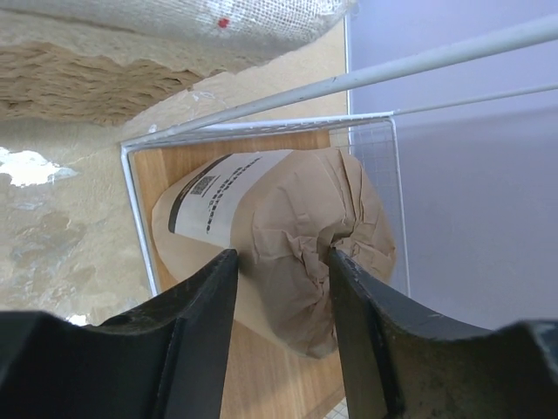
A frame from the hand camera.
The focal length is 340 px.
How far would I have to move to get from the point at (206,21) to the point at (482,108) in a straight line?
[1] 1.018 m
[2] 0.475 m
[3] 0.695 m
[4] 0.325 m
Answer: 4
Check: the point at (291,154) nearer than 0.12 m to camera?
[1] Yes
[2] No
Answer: 2
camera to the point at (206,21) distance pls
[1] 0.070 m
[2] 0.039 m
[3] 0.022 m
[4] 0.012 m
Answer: 1
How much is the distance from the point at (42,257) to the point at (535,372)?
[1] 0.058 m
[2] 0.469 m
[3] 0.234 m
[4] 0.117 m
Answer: 3
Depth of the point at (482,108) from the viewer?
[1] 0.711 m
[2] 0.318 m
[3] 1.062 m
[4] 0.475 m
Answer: 2
